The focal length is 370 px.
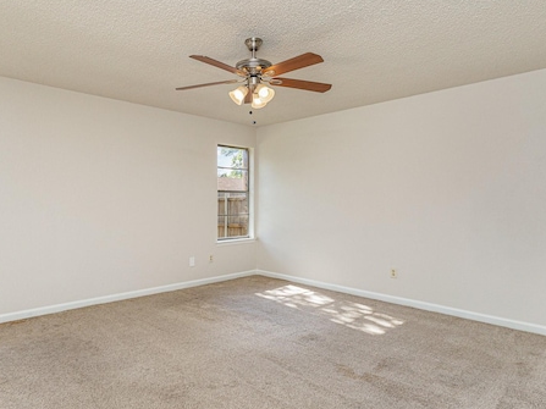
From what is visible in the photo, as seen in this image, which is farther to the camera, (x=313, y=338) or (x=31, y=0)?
(x=313, y=338)

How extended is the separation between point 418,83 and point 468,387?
113 inches

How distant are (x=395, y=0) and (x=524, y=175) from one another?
242 cm

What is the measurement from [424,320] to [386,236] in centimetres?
112

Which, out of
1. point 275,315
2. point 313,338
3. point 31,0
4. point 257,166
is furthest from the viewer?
point 257,166

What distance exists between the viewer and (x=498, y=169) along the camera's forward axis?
399 cm

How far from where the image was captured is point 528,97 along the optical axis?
382 centimetres

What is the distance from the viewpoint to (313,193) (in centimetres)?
551

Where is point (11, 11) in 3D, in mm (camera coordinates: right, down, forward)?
(-1733, -1279, 2312)

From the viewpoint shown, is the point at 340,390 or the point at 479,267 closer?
the point at 340,390

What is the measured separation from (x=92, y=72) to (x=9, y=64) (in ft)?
2.33

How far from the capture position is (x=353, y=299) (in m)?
4.80

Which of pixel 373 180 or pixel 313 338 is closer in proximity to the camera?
pixel 313 338

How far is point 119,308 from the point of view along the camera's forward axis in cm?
411

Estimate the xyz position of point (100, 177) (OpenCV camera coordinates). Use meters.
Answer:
(-2.08, -0.32, 4.29)

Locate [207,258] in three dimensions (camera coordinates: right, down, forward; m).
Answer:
(-1.00, 0.80, 5.47)

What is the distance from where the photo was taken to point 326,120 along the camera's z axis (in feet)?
17.5

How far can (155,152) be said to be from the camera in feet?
15.9

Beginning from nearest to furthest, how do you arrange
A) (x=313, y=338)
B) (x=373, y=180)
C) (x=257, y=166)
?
(x=313, y=338)
(x=373, y=180)
(x=257, y=166)

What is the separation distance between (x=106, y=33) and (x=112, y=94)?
1.67 m

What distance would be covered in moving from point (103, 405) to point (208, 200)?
11.8ft

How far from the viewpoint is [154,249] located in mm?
4831

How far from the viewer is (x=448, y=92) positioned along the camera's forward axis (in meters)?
4.28
